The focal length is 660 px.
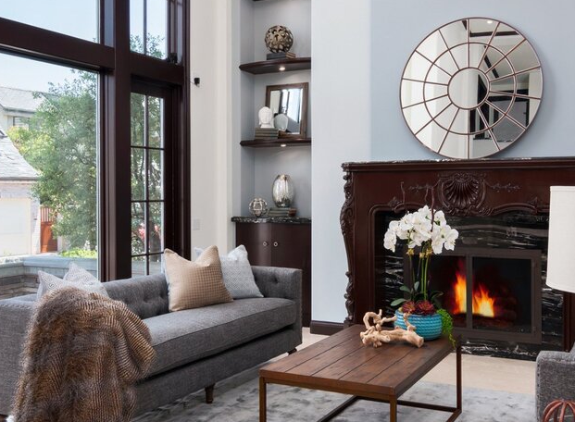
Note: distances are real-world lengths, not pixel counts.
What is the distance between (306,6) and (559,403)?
16.8 ft

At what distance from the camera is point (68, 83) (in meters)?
4.85

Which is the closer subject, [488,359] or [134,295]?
[134,295]

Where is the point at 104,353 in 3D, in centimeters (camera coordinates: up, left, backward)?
(-59, 76, -283)

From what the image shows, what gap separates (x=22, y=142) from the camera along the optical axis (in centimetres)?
451

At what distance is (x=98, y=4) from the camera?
5.05 metres

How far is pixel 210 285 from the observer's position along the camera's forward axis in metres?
4.17

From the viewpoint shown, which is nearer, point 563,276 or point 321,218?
point 563,276

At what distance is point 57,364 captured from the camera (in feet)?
9.29

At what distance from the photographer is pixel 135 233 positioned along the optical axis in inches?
212

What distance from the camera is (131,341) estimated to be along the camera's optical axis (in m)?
2.95

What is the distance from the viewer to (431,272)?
5.12m

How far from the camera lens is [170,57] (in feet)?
18.7

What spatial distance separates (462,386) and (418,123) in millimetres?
1991

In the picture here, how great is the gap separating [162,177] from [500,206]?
279cm

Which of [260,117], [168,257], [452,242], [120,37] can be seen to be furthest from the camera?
[260,117]

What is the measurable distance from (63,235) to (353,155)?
2.27 m

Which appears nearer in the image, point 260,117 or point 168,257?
point 168,257

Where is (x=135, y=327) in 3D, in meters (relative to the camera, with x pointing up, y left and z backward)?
(-0.51, 0.67, -2.99)

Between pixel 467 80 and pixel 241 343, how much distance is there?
2.52 m

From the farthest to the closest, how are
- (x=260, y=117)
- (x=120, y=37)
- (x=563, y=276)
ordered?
(x=260, y=117) → (x=120, y=37) → (x=563, y=276)

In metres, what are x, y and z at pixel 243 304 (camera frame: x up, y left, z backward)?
(-0.58, 0.27, -4.16)

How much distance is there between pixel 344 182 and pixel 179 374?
2.45 m
